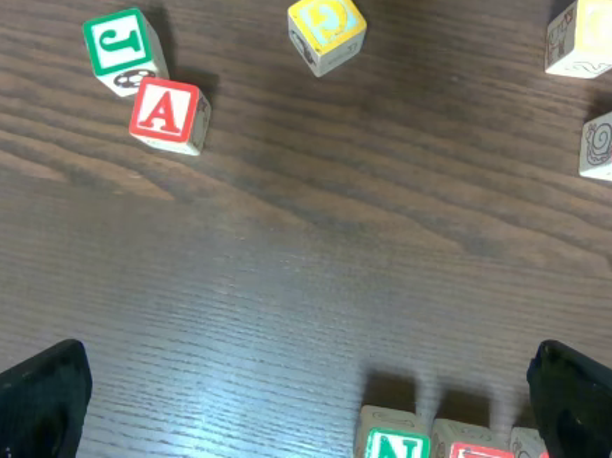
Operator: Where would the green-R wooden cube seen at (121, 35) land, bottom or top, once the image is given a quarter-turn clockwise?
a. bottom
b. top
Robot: b
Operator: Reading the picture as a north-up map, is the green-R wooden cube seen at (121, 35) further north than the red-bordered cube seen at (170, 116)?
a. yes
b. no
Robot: a
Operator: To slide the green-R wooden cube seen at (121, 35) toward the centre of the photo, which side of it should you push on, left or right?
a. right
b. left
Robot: b
